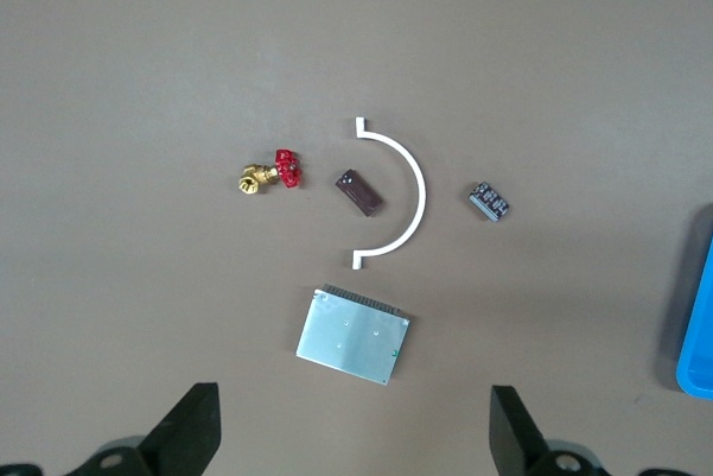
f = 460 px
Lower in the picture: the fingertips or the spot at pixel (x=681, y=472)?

the spot at pixel (x=681, y=472)

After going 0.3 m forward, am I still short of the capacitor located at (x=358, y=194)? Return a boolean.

true

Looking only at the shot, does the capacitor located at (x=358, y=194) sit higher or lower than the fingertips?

higher

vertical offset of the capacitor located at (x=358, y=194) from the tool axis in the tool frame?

up by 0.079 m

